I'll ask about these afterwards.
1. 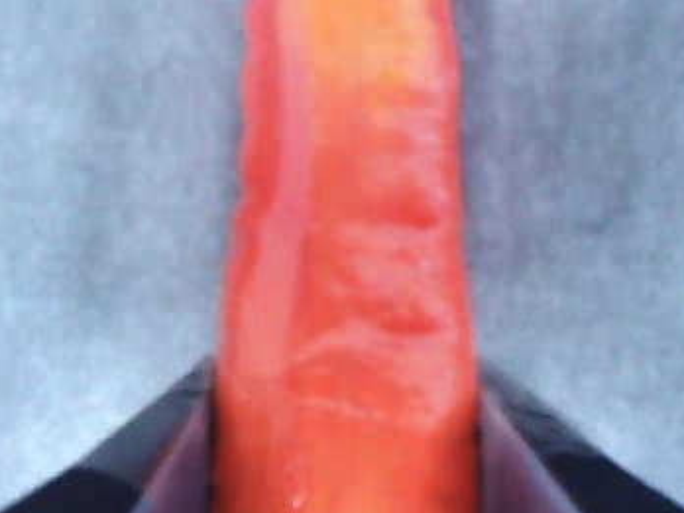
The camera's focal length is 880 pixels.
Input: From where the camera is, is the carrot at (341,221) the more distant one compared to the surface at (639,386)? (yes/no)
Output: no
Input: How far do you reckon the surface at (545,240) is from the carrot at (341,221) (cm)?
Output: 4.5 centimetres
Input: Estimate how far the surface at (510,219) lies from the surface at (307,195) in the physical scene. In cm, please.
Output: 4.4 centimetres
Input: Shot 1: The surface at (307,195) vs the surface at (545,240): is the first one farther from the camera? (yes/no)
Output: no
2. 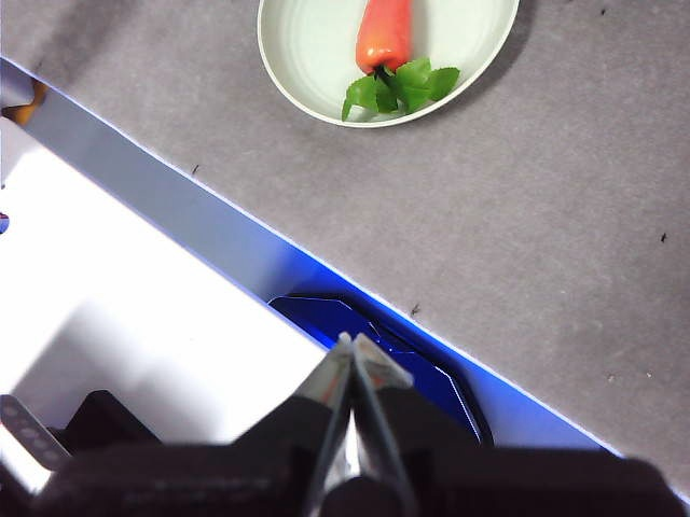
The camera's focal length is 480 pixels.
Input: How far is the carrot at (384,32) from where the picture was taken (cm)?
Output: 34.6 centimetres
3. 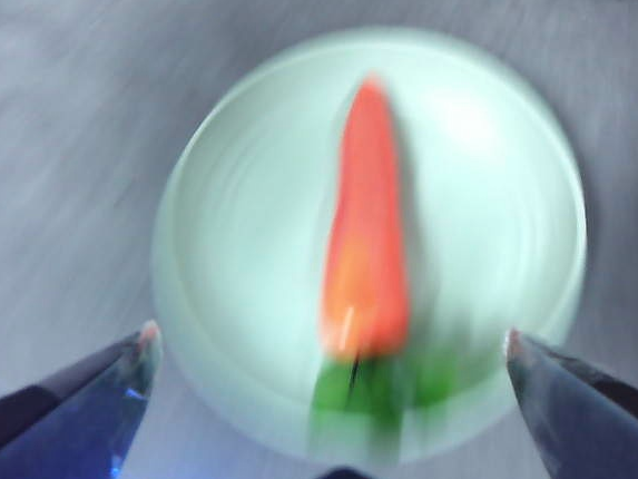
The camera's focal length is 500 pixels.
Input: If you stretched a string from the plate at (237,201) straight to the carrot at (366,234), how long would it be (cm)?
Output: 8.9 centimetres
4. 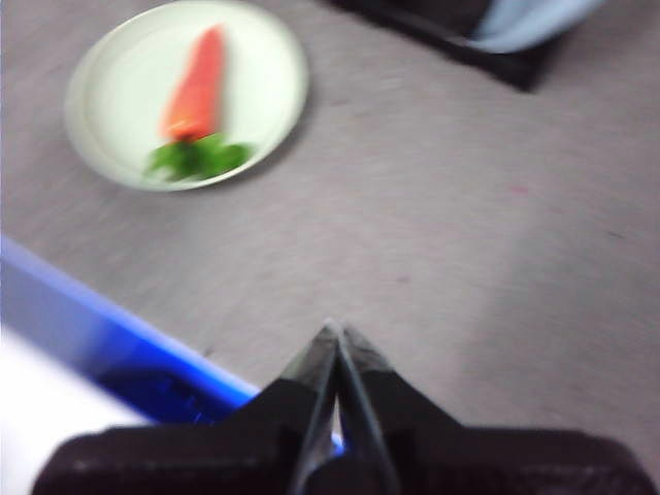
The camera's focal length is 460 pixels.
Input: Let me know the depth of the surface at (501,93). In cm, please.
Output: 44.8 centimetres
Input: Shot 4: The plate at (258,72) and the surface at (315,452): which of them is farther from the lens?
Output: the plate at (258,72)
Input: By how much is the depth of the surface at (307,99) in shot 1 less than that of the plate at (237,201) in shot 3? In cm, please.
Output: 17.5 centimetres
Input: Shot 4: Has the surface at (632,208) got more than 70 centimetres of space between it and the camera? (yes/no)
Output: no
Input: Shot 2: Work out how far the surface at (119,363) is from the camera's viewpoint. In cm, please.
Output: 39.6 centimetres
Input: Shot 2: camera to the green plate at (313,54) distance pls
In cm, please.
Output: 40.2 centimetres
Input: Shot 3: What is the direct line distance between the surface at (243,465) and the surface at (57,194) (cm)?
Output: 20.1 centimetres
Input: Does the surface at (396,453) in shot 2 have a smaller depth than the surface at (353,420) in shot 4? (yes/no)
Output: yes
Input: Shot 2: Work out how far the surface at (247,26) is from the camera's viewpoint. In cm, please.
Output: 42.5 centimetres
